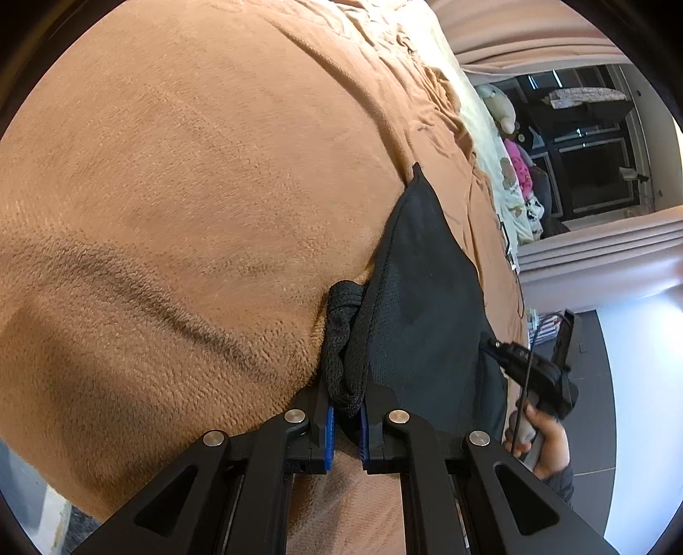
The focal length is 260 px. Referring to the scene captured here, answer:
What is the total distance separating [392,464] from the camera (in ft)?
0.213

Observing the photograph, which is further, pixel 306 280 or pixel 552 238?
pixel 552 238

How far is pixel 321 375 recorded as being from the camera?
4.17 inches

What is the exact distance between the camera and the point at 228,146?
9.3 cm

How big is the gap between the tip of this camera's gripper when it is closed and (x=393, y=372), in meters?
0.036

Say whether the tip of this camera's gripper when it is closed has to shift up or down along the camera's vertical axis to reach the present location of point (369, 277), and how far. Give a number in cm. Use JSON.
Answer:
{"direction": "up", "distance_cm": 4.5}

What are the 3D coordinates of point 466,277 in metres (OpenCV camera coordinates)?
(0.155, -0.022, 0.301)

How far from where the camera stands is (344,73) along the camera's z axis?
0.182 metres

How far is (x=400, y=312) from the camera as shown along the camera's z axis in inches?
6.41

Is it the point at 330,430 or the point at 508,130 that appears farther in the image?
the point at 508,130

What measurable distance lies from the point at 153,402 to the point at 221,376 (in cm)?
2.6

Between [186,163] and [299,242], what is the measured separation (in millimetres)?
62

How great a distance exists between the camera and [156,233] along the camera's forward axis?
68 millimetres

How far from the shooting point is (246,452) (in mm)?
63

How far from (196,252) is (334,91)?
190 millimetres

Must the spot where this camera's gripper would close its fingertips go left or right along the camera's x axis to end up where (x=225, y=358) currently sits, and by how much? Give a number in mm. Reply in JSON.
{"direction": "left", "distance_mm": 39}

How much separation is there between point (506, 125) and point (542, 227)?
82.4 centimetres

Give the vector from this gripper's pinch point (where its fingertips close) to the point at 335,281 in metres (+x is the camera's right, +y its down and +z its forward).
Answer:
(-0.003, -0.042, 0.002)

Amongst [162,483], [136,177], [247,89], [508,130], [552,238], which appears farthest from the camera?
[552,238]

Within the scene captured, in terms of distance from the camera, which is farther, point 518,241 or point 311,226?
point 518,241

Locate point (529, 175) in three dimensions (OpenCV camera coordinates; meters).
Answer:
(1.261, -0.804, 1.288)

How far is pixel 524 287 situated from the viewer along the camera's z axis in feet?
4.911

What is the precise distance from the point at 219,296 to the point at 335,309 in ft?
0.185

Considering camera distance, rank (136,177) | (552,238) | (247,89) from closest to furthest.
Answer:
(136,177) → (247,89) → (552,238)

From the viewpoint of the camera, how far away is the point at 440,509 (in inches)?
1.58

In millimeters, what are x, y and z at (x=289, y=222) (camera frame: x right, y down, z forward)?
(-24, -33, 115)

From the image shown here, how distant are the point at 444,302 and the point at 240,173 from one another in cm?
19.4
